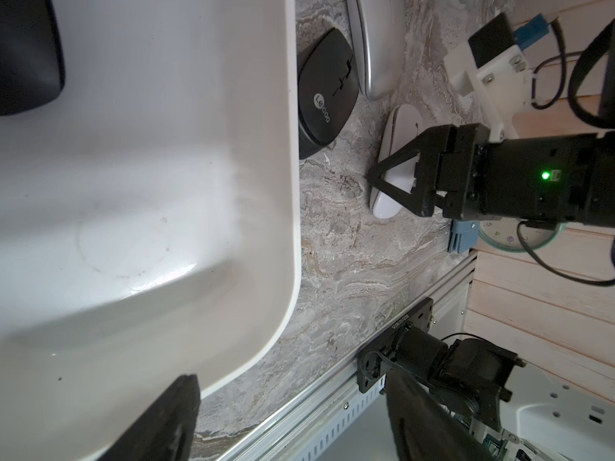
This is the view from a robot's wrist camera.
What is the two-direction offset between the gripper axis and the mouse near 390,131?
106 mm to the right / 56 mm up
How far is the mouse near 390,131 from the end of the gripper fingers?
263 mm
